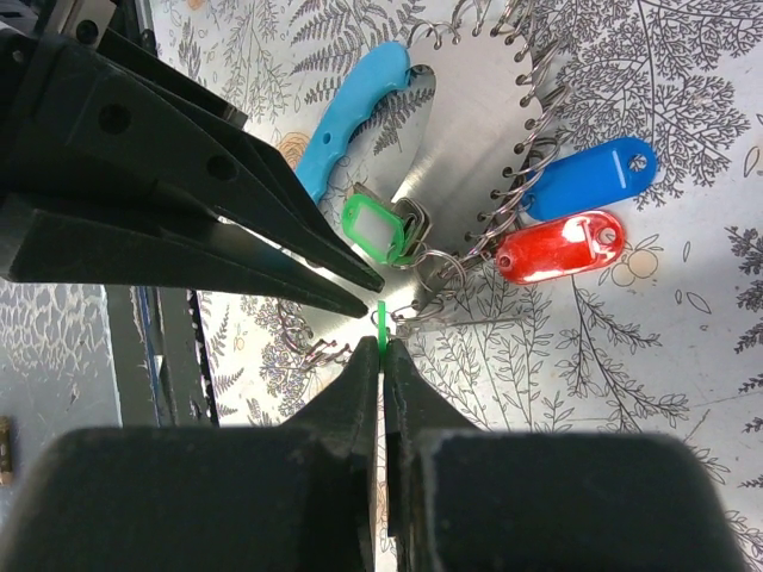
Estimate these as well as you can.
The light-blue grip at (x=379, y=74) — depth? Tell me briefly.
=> Depth: 23 cm.
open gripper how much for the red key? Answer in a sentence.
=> My estimate is 2 cm.
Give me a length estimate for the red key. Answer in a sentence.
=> My estimate is 5 cm.
